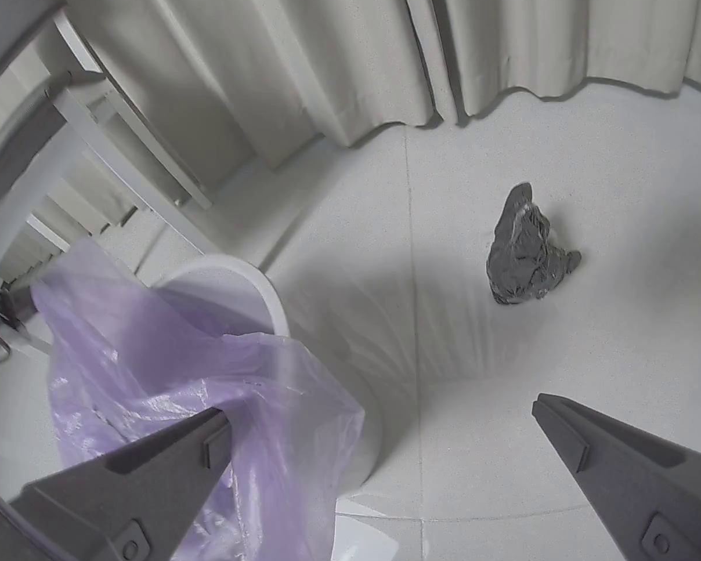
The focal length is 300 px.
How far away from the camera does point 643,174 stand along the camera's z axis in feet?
1.082

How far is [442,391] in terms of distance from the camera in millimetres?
342

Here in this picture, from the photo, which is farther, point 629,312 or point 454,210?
point 454,210

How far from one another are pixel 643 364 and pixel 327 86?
2.221 ft

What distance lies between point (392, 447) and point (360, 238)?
0.324 meters

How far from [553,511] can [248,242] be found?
664mm

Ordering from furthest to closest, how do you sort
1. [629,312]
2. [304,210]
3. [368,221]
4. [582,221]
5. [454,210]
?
[304,210]
[368,221]
[454,210]
[582,221]
[629,312]

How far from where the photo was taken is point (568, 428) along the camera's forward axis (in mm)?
66

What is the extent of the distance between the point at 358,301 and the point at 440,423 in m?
0.206

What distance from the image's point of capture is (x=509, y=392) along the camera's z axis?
30.7 cm

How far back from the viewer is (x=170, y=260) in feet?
2.397

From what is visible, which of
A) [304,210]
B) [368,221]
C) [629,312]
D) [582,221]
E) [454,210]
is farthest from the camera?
[304,210]

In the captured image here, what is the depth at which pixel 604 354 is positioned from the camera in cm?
27.2

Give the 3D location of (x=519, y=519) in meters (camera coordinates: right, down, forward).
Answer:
(0.164, 0.255, 0.237)

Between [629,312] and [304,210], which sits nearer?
[629,312]

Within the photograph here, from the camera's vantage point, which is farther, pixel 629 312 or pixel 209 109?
pixel 209 109

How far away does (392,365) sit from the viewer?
38.2 cm

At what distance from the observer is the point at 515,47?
43.9cm

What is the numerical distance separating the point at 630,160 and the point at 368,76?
525mm

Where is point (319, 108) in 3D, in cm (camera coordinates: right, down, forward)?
(-7.6, -37.2, 59.7)

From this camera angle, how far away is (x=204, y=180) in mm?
769

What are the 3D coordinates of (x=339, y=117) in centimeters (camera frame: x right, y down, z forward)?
(-2.9, -34.0, 58.2)

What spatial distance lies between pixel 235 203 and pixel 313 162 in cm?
22.2
